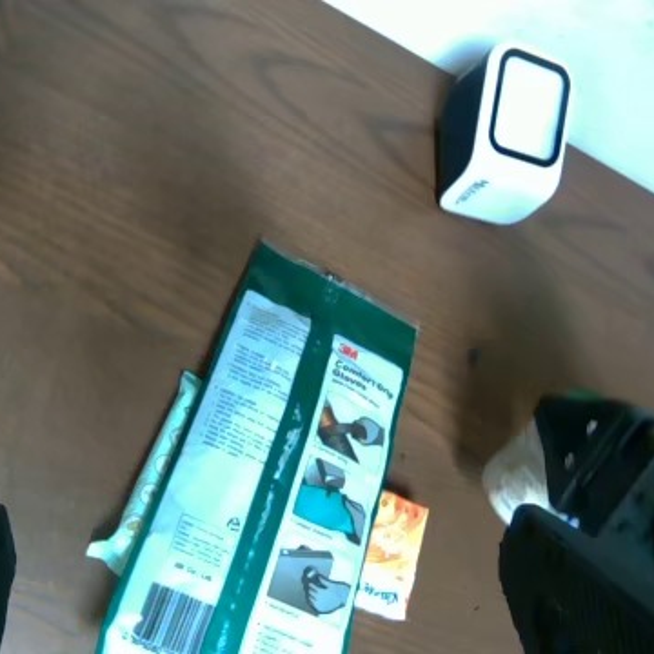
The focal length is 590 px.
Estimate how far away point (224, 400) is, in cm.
36.7
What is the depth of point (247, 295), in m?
0.410
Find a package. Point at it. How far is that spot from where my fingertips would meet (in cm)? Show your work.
Where the fingertips would meet: pixel (246, 536), depth ≈ 9.5 cm
Package: pixel (238, 582), depth ≈ 32.5 cm
Ahead = object depth - fingertip depth = 32.5 - 9.5 = 23.0 cm
Right of the fingertips ≈ -0.7 cm
Down from the fingertips ≈ 10.7 cm
Straight-line distance = √(ahead² + right² + down²) = √(23.0² + (-0.7)² + 10.7²) = 25.4 cm
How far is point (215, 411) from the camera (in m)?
0.362
